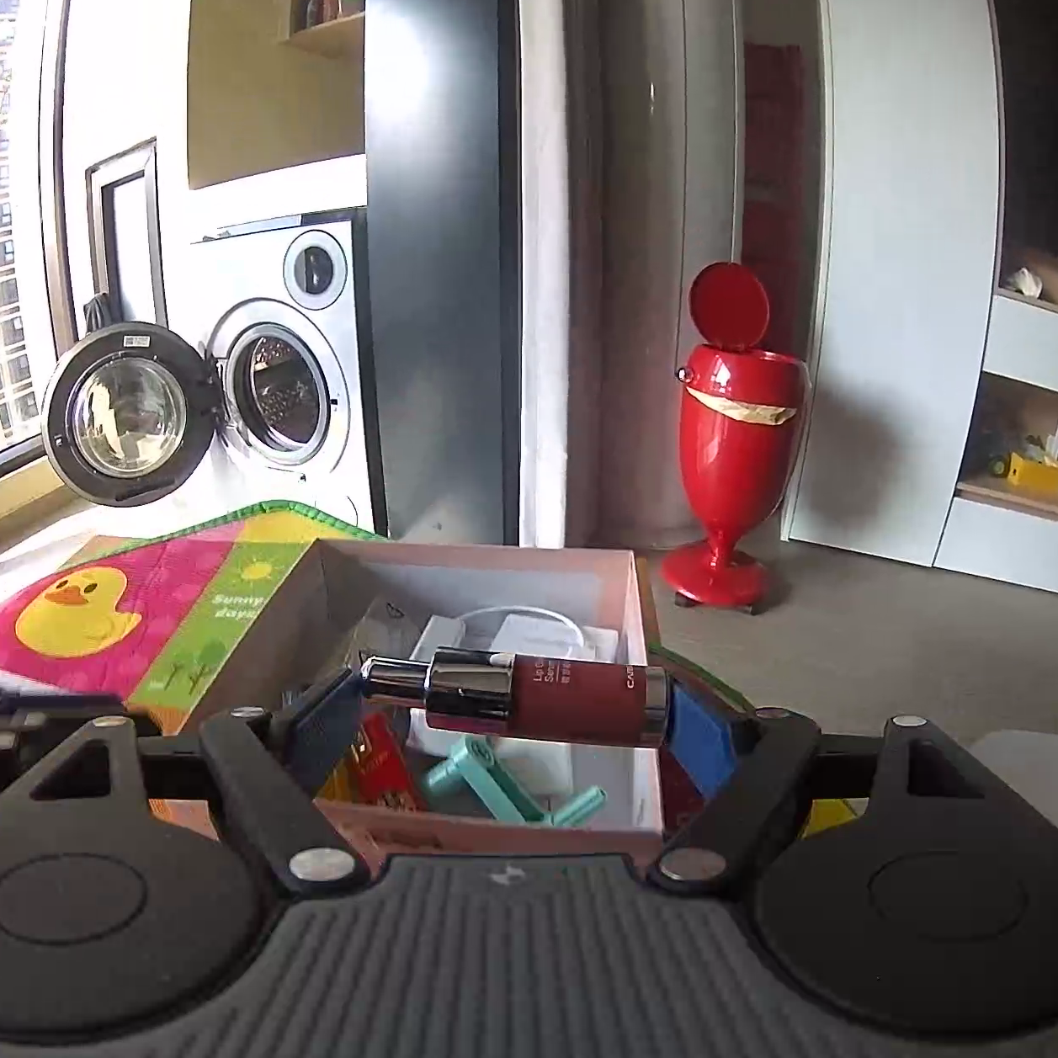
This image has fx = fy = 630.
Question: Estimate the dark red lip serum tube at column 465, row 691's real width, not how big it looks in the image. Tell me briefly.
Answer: 1.9cm or so.

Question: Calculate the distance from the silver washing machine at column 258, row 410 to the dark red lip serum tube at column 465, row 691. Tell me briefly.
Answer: About 168.4cm.

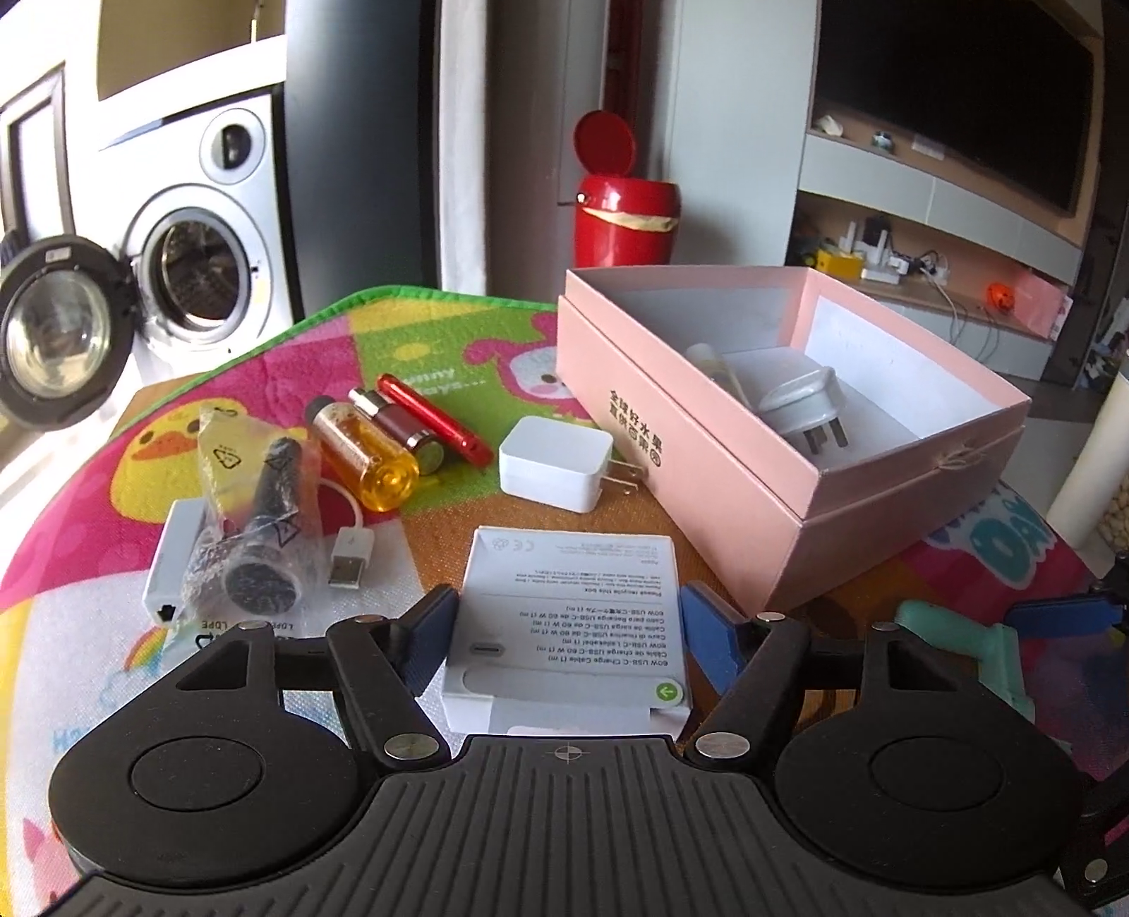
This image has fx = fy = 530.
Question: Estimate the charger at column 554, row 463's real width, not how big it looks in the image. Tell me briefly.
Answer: 3.8cm or so.

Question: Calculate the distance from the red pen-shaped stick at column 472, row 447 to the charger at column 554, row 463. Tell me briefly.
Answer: About 4.2cm.

